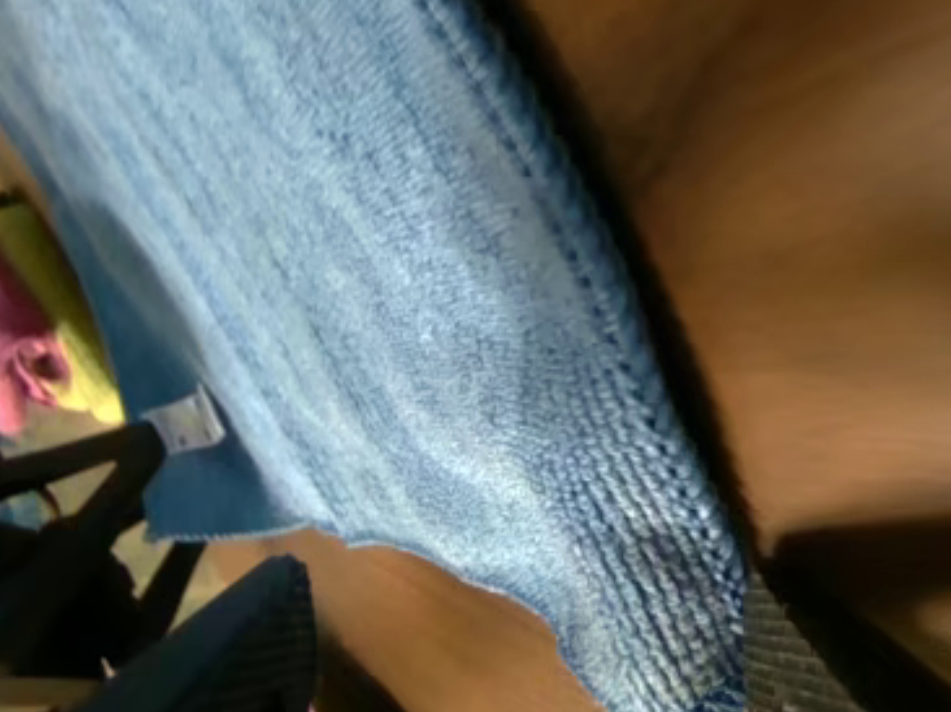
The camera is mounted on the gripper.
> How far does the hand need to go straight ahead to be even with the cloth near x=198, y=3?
Close to 2.2 inches.
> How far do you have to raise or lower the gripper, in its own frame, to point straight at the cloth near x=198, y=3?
Move the gripper 2.4 inches up.
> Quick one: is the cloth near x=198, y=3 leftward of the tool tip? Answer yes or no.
Yes.
